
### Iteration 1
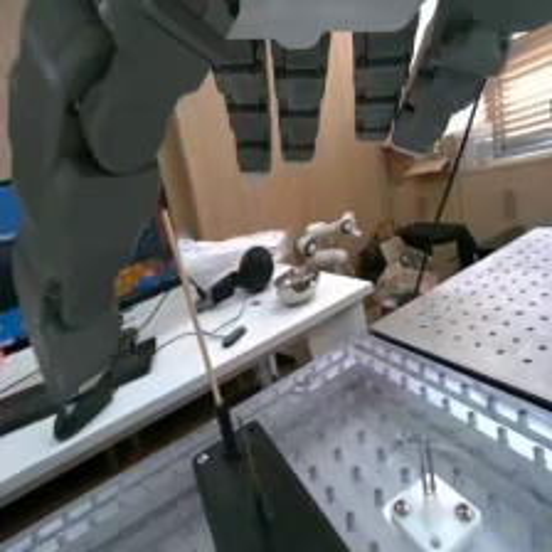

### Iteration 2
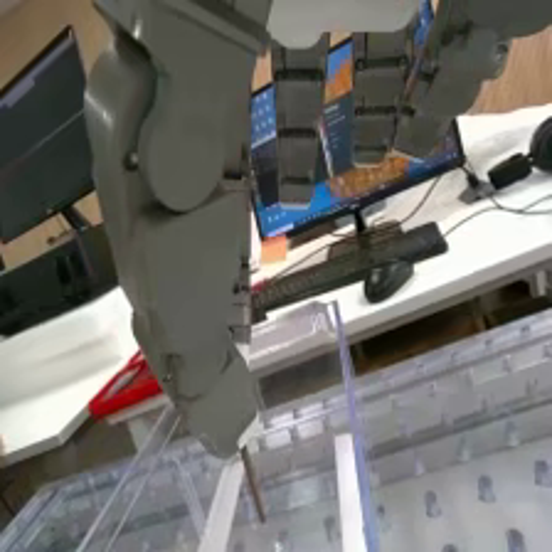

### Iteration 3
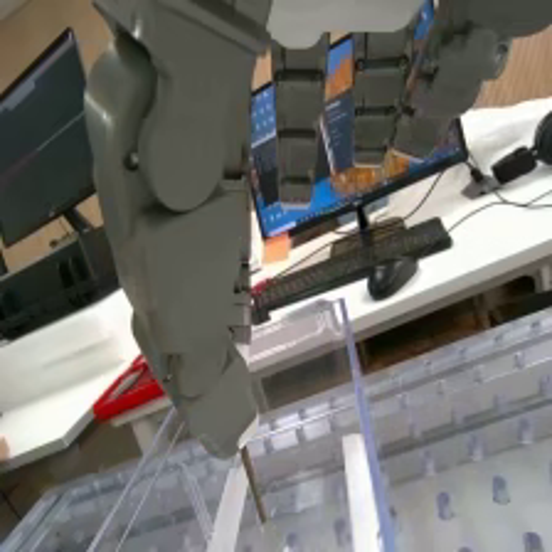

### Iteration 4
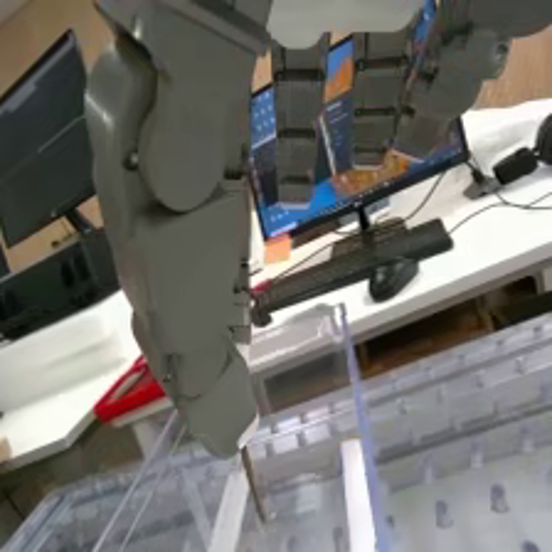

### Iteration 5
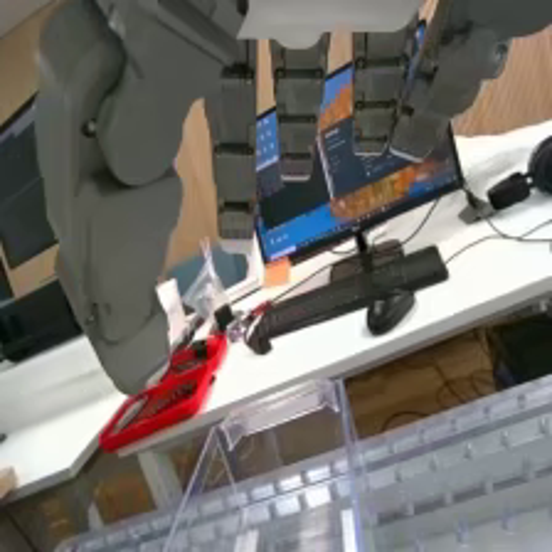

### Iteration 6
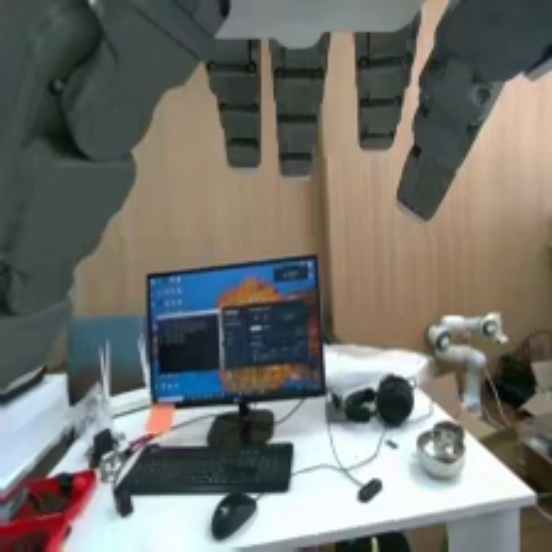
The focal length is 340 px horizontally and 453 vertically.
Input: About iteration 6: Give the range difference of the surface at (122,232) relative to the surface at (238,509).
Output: My estimate is 1.96m.
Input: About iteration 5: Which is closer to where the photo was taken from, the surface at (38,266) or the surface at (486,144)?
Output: It's the surface at (486,144).
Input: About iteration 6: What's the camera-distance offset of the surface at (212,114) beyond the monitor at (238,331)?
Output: Just about 1.63m.
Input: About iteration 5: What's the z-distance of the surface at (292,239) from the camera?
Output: Estimated at 0.96m.
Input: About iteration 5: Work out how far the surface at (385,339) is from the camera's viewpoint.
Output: Estimated at 0.56m.
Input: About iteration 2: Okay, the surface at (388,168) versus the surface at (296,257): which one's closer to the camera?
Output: That would be the surface at (388,168).
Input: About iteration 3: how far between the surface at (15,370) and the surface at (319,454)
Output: That's roughly 1.07m.
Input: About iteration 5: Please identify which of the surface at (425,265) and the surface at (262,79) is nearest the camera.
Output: That's the surface at (425,265).
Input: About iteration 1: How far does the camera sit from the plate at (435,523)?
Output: About 0.20m from the camera.
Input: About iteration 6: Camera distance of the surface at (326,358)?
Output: The surface at (326,358) sits about 1.10m away.
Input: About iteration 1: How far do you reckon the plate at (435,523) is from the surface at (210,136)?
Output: Roughly 2.53m.
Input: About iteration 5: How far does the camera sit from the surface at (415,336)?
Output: Depth: 0.55m.
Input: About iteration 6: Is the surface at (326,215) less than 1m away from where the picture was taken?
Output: no
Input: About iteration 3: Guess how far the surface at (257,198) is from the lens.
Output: I'd say 0.96m.
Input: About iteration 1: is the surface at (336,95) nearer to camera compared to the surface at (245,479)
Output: no
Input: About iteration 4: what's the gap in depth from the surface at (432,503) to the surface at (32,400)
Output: I'd say 0.81m.
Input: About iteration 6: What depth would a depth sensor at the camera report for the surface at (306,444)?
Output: It's about 0.97m away.
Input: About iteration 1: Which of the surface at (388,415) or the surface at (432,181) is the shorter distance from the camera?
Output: The surface at (388,415) is the nearer one.
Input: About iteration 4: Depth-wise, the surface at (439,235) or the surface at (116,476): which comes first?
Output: Should be the surface at (116,476).
